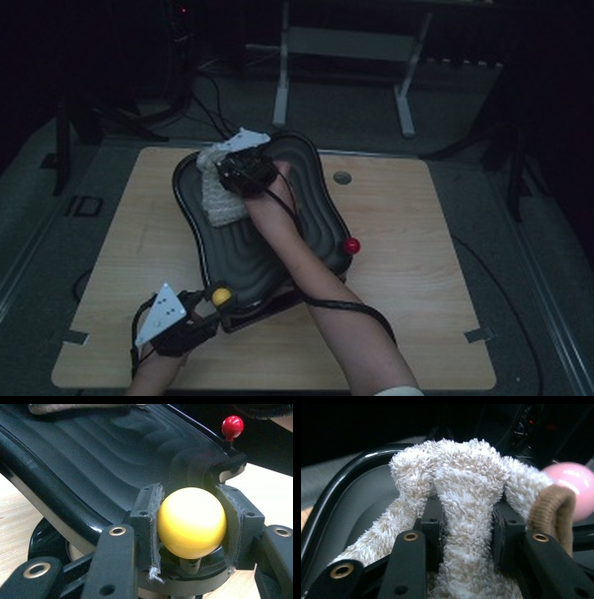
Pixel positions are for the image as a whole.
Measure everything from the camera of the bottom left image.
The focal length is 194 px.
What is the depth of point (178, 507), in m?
0.084
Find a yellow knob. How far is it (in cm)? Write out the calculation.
Position in the image: (192, 522)
Opposite edges: (161, 502), (216, 548)
Size in pixels = √((216 - 161)² + (548 - 502)²) = 72 px
Actual size ≈ 3.2 cm
Distance = focal length · actual size / size in pixels = 194 · 3.2 / 72 = 8.6 cm
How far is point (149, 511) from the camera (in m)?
0.077
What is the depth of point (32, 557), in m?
0.213
